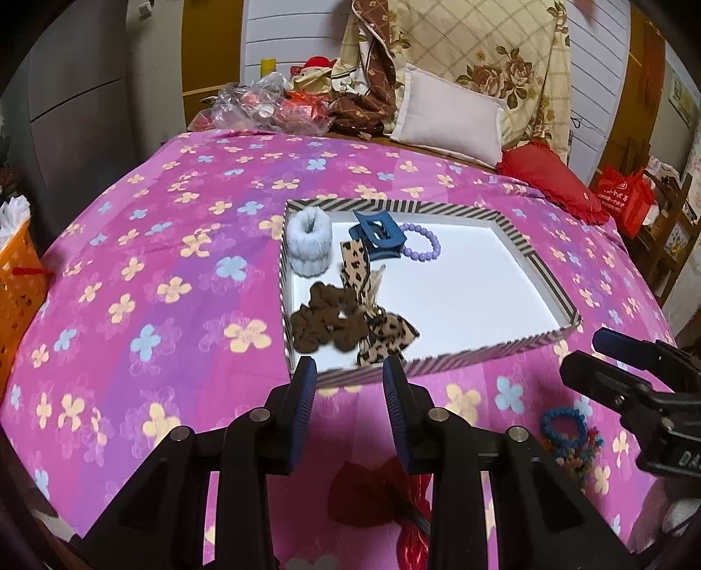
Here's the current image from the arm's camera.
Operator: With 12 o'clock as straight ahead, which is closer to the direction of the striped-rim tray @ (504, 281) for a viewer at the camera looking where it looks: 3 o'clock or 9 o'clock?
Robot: 3 o'clock.
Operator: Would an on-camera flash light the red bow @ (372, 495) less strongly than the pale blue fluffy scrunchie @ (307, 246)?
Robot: No.
